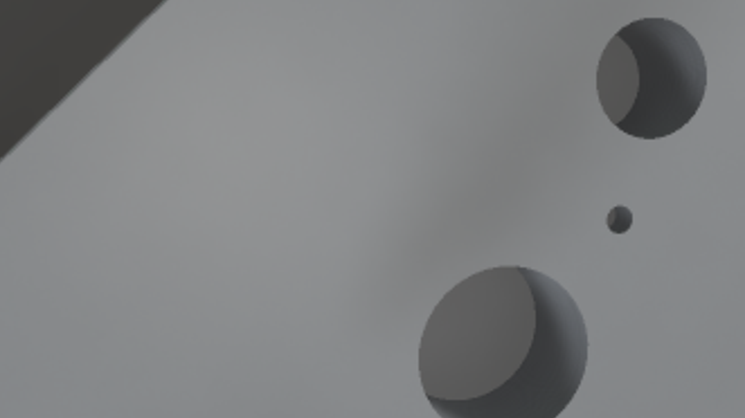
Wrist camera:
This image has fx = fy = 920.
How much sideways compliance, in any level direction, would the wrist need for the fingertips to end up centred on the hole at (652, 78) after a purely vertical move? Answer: about 3.7 inches
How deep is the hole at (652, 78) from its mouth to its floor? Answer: about 0.9 inches
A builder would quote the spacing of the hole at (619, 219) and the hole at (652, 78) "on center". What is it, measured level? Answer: about 1.0 inches
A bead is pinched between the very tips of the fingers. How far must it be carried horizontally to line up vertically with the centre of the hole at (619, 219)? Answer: about 2.9 inches
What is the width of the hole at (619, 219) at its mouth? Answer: about 0.2 inches
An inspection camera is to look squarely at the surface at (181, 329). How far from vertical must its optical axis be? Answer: about 0°
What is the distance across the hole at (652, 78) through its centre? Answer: about 0.8 inches
